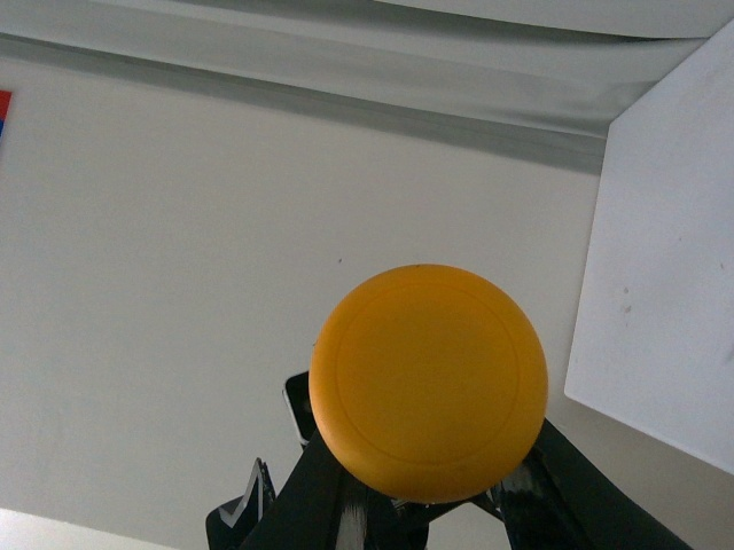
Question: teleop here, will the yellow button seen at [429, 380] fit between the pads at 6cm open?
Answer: Yes.

